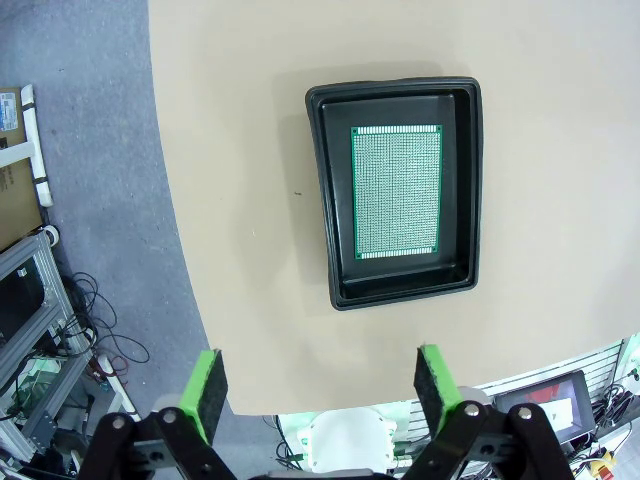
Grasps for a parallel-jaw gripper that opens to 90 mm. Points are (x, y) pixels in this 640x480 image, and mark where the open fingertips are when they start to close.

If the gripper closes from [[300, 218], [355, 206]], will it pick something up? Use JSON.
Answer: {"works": true}

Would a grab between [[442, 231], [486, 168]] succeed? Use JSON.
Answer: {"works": false, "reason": "off_balance"}

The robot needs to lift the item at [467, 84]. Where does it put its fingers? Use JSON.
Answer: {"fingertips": [[294, 205], [358, 191]]}

